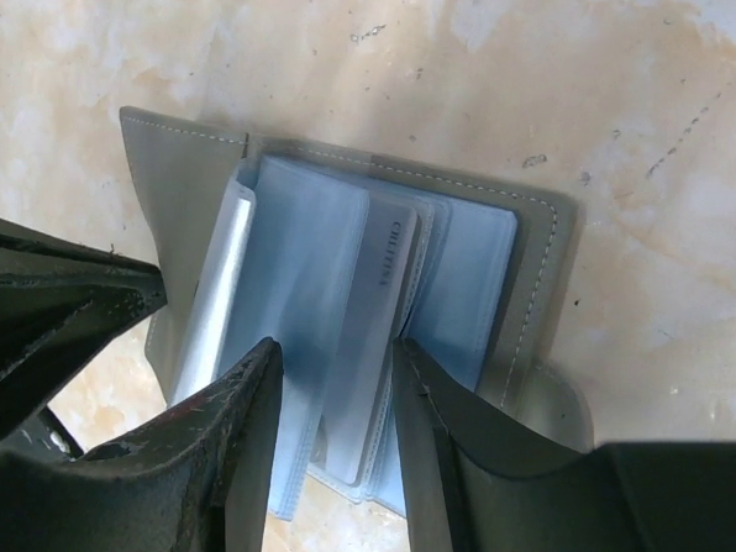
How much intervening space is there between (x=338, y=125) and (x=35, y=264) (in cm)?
9.7

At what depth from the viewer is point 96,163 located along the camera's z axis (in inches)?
8.91

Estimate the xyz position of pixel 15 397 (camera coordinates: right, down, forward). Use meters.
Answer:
(-0.112, 0.038, 0.164)

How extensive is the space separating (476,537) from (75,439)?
0.860ft

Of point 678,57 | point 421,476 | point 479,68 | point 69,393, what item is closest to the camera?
point 421,476

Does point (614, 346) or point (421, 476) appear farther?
point (614, 346)

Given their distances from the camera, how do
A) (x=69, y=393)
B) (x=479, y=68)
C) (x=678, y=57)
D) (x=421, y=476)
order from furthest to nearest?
(x=69, y=393), (x=479, y=68), (x=678, y=57), (x=421, y=476)

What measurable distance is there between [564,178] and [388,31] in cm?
6.5

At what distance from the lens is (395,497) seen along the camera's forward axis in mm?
159

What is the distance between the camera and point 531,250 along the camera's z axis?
0.456 feet

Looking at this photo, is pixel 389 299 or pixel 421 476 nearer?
pixel 421 476

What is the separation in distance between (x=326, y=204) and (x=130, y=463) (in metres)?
0.088

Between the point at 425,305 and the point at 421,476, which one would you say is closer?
the point at 421,476

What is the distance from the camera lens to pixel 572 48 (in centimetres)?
12.9

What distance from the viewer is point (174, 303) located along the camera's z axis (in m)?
0.204

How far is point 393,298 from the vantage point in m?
0.142

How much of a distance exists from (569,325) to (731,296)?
1.37 inches

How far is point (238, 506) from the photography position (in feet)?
0.275

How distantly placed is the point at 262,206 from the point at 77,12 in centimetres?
14.9

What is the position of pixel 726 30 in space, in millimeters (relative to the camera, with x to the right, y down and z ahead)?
(76, -52, 114)

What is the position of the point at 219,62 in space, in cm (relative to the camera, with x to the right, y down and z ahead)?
(-5.2, -7.5, 18.5)

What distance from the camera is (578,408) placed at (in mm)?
138

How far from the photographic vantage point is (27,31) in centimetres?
24.2
